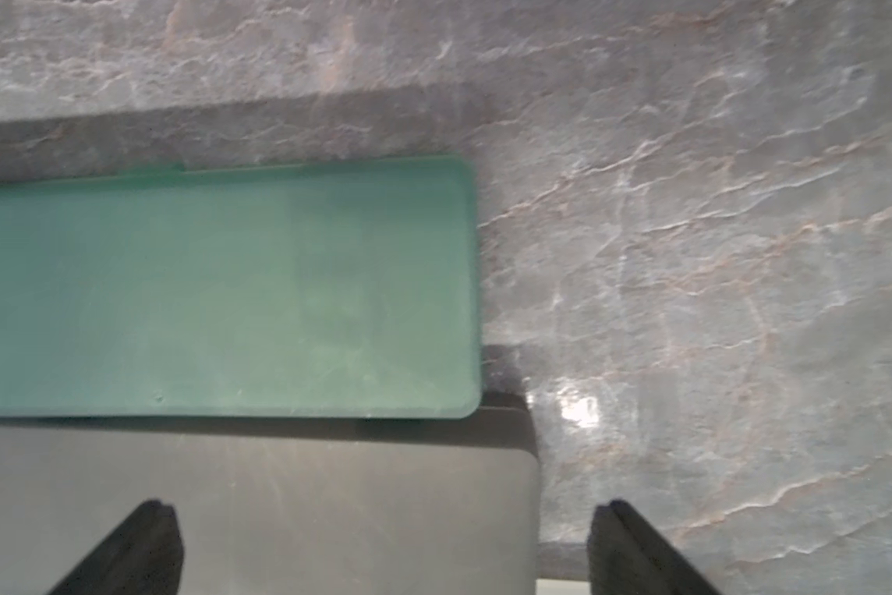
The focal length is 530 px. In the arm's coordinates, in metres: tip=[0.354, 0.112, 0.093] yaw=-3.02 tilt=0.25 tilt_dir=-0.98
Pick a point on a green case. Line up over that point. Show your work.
Green case: at (177, 294)
Spot straight below the gripper: (400, 386)
Gap right in the image ≈ -0.063 m
Gap up in the image ≈ 0.022 m
Image right, in the arm's axes = (cos(yaw), sin(yaw)) = (cos(-3.02), sin(-3.02)) = (-0.993, -0.121)
Image up, in the arm's axes = (-sin(yaw), cos(yaw)) = (0.121, -0.993)
Move = gap right × image right + gap up × image up = -0.063 × (-0.993, -0.121) + 0.022 × (0.121, -0.993) = (0.065, -0.014) m
New position = tip + move = (0.354, 0.112) + (0.065, -0.014) = (0.419, 0.098) m
Length of the move = √(0.065² + (-0.014)²) = 0.066 m
Lined up before moving (within 0.02 m)? 0.066 ≥ 0.02, so no
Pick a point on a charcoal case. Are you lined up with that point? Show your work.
Charcoal case: at (251, 512)
Spot straight below the gripper: (400, 386)
Gap right in the image ≈ -0.046 m
Gap up in the image ≈ -0.045 m
Image right, in the arm's axes = (cos(yaw), sin(yaw)) = (cos(-3.02), sin(-3.02)) = (-0.993, -0.121)
Image up, in the arm's axes = (-sin(yaw), cos(yaw)) = (0.121, -0.993)
Move = gap right × image right + gap up × image up = -0.046 × (-0.993, -0.121) + (-0.045) × (0.121, -0.993) = (0.040, 0.050) m
New position = tip + move = (0.354, 0.112) + (0.040, 0.050) = (0.394, 0.162) m
Length of the move = √(0.040² + 0.050²) = 0.064 m
Lined up (within 0.02 m)? 0.064 ≥ 0.02, so no
